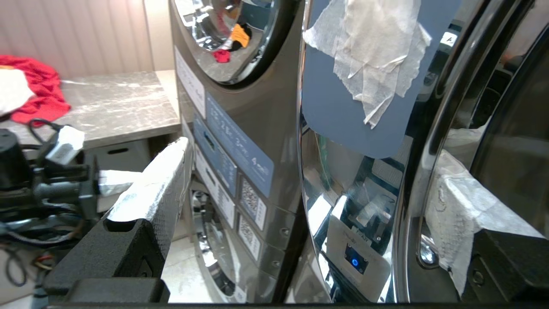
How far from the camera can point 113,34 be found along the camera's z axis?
4.107ft

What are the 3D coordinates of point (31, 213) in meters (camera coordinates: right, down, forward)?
(-0.353, 0.087, 0.404)

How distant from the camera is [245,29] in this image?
1.455ft

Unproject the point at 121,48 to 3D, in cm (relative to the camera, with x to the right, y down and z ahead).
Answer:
(-71.2, -49.2, 130.1)

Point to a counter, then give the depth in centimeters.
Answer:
[124,107], 115.0 centimeters

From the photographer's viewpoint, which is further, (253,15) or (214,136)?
(214,136)

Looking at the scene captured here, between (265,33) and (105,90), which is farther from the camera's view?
(105,90)

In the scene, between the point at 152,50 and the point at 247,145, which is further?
the point at 152,50

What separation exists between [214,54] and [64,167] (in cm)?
32.1

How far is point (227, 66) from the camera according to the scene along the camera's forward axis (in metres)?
0.52

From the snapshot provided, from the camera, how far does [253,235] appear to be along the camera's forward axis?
68.7 centimetres

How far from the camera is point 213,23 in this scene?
0.54 meters

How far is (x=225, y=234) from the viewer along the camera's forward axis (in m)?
0.96

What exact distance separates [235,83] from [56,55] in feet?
3.81

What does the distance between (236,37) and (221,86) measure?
4.77 inches

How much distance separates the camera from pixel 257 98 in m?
0.47

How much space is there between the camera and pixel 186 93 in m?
0.82

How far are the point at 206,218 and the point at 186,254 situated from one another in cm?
65.1
